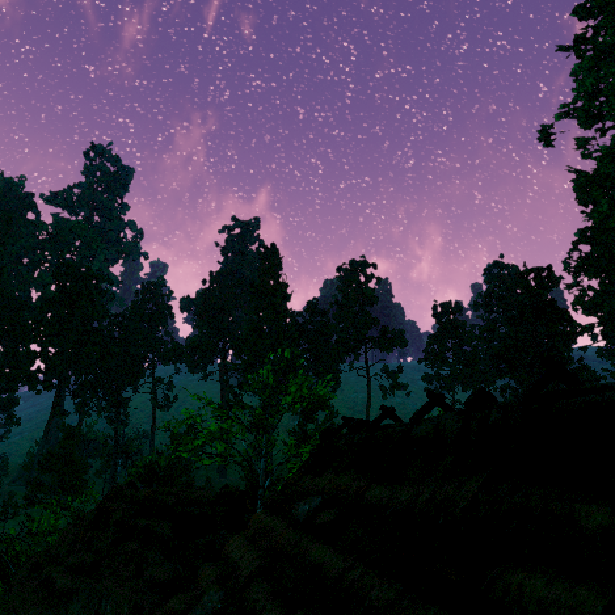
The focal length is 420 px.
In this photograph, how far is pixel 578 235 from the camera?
46845 millimetres

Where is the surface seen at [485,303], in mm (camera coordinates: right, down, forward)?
(23542, -453, 56604)

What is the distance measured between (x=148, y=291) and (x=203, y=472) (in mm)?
28285

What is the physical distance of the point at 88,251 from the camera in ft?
222

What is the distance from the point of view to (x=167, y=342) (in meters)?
62.8

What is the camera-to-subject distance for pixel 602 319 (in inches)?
1906

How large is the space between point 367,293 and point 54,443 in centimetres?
5179

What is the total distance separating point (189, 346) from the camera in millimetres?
57289

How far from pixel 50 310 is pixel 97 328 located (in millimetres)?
5790

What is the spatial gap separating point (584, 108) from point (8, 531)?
66.2 m

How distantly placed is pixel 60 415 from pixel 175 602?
53241 mm

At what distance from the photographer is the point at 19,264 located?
67854 millimetres

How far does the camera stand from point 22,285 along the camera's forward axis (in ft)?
217

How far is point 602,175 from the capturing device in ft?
124

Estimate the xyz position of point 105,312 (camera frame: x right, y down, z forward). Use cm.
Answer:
(-2669, 74, 5434)

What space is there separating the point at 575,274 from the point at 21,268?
8028cm

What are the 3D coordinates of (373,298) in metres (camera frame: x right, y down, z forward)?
(8.85, -1.19, 57.69)

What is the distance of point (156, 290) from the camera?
6291 cm
